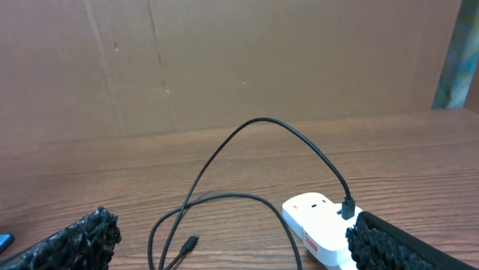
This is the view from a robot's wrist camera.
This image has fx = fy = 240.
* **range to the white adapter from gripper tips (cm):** 21.9
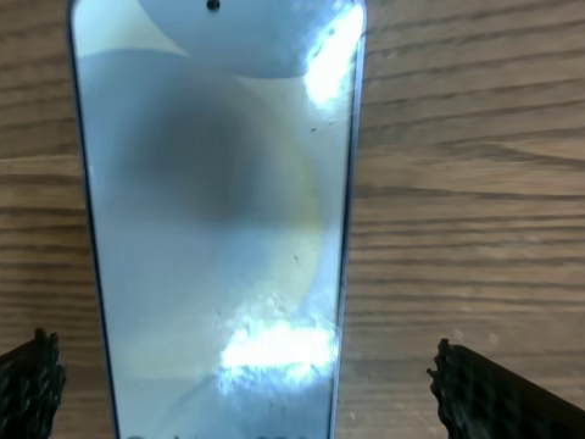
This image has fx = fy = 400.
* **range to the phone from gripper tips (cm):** 7.1
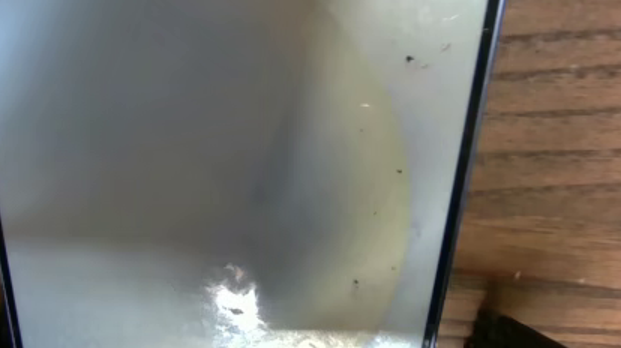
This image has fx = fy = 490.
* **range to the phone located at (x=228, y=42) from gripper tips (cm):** 5.7
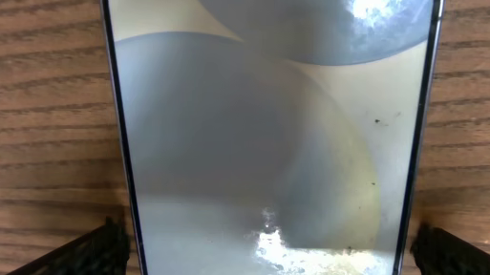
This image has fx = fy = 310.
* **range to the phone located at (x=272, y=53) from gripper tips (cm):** 5.6
